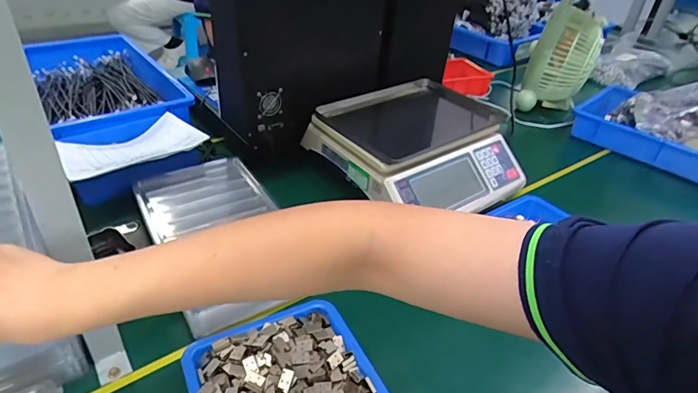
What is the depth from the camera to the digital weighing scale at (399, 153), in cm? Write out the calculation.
Edges: (300, 144), (524, 172)
Physical span across the line of sight ≈ 38.4 cm
Span in the image = sqrt((524 - 300)^2 + (172 - 144)^2) = 226 px
Focal length ≈ 450 px
Distance = focal length * physical span / span in the image = 450 * 38.4 / 226 = 76.5 cm
